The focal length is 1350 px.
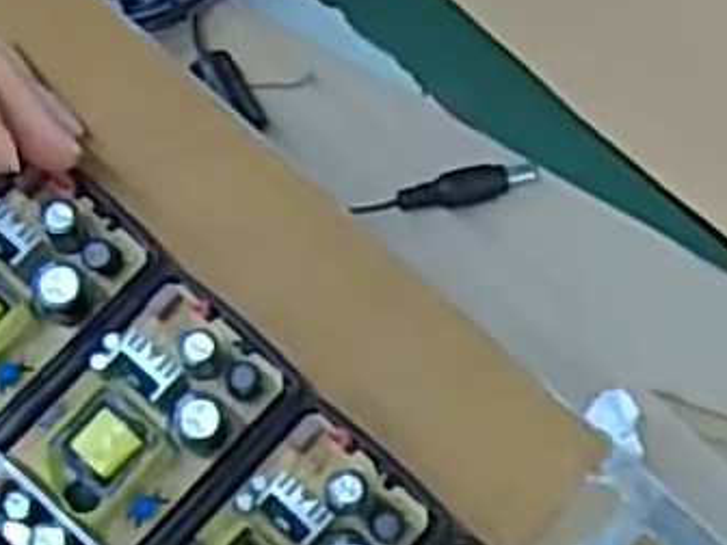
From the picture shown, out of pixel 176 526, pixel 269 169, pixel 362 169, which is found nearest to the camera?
pixel 176 526

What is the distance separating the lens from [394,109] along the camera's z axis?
0.416 meters

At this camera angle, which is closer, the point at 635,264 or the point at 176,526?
the point at 176,526

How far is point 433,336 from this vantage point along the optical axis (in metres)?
0.353

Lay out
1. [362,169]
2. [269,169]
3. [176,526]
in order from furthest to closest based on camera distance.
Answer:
[362,169] → [269,169] → [176,526]

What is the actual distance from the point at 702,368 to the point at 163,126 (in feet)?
0.550

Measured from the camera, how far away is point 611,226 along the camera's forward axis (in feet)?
1.329

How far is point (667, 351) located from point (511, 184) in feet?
0.215

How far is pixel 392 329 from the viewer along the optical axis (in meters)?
0.355

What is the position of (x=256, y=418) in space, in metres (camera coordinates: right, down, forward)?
(-0.027, 0.037, 0.336)

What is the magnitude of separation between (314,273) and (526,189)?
3.19 inches

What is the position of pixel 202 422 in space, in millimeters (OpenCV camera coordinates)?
(-38, 36, 319)

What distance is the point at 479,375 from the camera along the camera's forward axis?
13.83 inches

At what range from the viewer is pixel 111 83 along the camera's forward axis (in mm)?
365

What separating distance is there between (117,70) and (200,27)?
5.2 centimetres

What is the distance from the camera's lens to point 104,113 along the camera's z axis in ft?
1.190

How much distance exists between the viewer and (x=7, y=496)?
0.319m

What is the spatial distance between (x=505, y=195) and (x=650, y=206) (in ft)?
0.139

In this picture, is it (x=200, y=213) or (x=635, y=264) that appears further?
(x=635, y=264)

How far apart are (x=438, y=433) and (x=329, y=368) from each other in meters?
0.033

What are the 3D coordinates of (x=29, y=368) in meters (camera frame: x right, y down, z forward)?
(-0.085, 0.024, 0.337)

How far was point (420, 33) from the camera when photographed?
43.0cm

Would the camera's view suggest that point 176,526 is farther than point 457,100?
No
